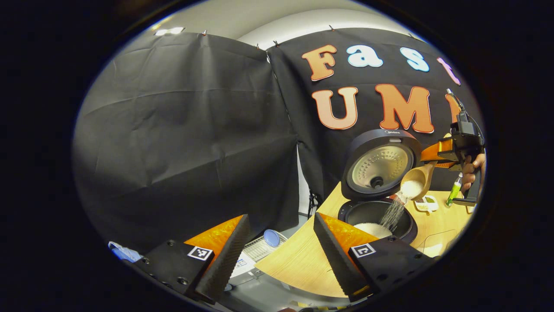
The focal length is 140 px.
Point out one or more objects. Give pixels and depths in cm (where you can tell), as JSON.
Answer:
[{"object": "wooden spoon", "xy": [417, 180]}, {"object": "black rice cooker", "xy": [375, 214], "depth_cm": 35.0}, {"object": "wire rack", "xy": [260, 247]}, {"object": "wooden table", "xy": [298, 260], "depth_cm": 31.7}]

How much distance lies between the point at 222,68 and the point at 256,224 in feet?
3.97

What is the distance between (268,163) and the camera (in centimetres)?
84.1

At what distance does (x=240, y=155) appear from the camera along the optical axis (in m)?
0.66

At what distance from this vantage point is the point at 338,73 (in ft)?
2.25

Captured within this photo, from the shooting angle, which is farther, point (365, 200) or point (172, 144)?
point (172, 144)

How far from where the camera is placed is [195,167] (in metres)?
0.48

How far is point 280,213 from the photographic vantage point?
3.810 ft

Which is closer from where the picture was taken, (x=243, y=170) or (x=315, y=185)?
(x=243, y=170)

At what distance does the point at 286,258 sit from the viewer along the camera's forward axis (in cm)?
32.9

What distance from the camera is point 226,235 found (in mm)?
92

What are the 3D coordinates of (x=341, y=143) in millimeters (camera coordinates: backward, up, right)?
(-867, 109, 433)

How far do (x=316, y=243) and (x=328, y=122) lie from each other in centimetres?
81.5

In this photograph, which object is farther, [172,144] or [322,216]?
[172,144]

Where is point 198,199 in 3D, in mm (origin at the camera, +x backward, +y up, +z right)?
(-489, -198, -336)

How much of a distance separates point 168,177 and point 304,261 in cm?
56.6

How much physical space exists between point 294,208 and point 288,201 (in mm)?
156

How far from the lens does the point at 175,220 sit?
40.9 centimetres
